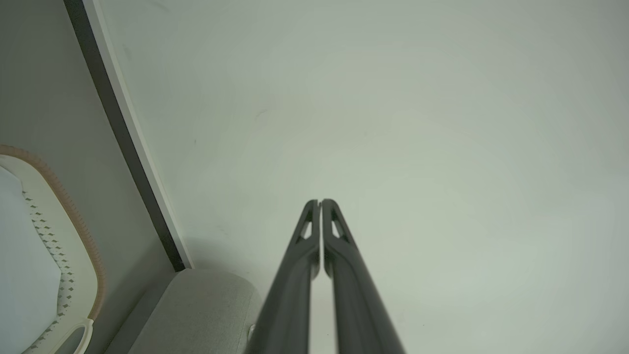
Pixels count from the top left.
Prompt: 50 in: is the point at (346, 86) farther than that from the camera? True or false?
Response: false

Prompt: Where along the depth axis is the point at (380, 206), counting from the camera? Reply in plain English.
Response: 27.0 in.

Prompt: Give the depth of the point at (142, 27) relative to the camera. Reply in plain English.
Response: The depth is 18.2 in.

